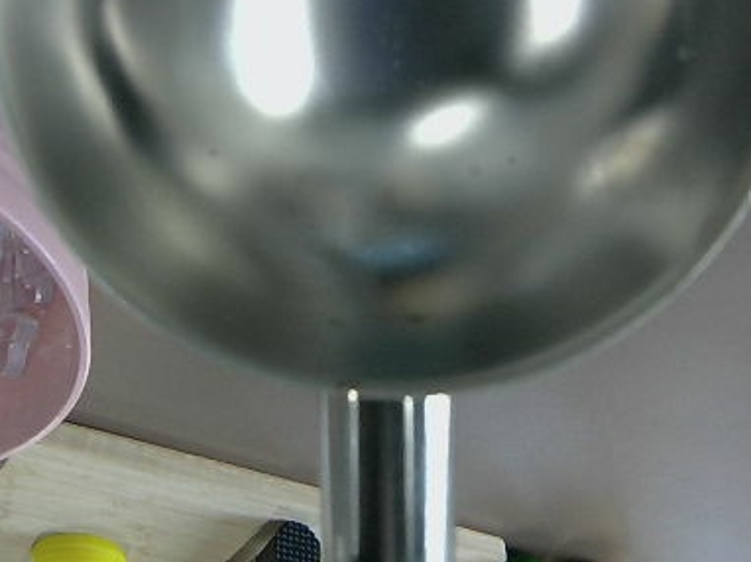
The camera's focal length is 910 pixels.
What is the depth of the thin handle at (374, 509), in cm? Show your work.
Real size ≈ 1.5 cm
Edges: (325, 509), (451, 509)
Size in pixels = 451 - 325 = 126 px
Distance from the camera = focal length × real size / size in pixels = 910 × 1.5 / 126 = 10.8 cm
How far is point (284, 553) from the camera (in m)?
0.541
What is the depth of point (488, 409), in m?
0.503
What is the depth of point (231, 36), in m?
0.116
